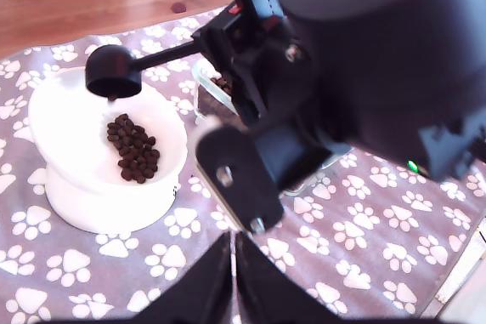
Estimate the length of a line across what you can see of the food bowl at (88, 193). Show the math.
True span ≈ 11.2 cm
Edges: (32, 135), (178, 174)
Span in pixels = √((178 − 32)² + (174 − 135)²) = 151 px
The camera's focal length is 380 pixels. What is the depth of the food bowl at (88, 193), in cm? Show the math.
Depth = focal length × true span ÷ span in pixels = 380 × 11.2 ÷ 151 = 28.2 cm
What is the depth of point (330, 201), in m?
0.41
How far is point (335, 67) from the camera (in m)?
0.13
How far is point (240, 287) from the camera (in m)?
0.11
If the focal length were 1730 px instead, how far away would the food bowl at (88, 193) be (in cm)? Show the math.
Depth = focal length × true span ÷ span in pixels = 1730 × 11.2 ÷ 151 = 128.3 cm
